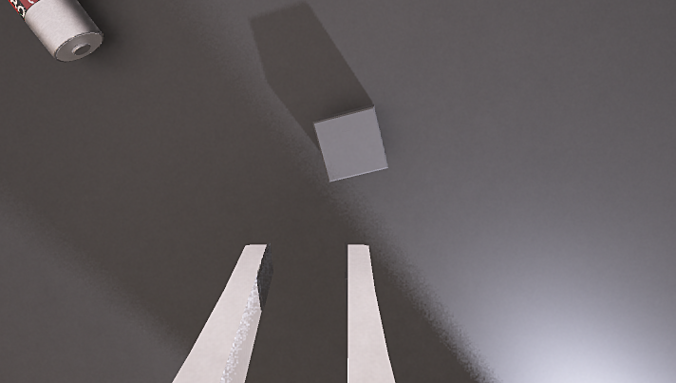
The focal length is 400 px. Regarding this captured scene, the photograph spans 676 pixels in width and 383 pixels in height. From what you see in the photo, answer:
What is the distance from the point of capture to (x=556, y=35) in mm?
162

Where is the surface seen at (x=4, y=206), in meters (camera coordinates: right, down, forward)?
(-0.165, 0.008, 0.203)

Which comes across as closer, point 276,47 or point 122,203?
point 276,47

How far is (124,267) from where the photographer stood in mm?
206

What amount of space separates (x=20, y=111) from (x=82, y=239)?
6.5cm

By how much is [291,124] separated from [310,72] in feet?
0.08

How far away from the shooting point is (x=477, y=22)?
0.16 metres

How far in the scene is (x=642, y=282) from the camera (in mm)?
185

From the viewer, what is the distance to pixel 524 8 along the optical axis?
161 mm

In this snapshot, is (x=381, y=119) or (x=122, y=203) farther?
(x=122, y=203)

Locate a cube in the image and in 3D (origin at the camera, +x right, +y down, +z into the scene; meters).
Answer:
[350,143], at (0.005, -0.019, 0.156)

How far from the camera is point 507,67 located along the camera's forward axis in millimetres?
167

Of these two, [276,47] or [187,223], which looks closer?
[276,47]

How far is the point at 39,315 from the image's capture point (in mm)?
218

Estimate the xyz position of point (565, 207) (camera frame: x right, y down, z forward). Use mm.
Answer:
(103, 7, 179)

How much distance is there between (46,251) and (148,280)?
5.3cm

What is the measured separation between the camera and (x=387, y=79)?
6.77 inches

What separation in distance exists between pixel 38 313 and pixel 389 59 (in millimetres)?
223
